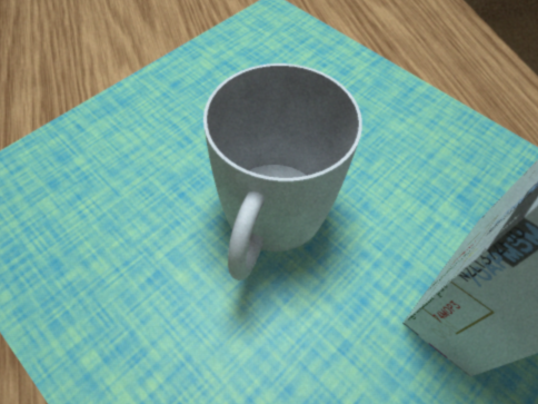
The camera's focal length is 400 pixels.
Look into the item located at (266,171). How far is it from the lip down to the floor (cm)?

8.8 centimeters

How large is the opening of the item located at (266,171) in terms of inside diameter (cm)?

8.2 centimeters

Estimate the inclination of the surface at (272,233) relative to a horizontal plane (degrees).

85°

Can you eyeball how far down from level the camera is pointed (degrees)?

57°

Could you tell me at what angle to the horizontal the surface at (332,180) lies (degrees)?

89°

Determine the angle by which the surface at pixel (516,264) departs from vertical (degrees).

0°

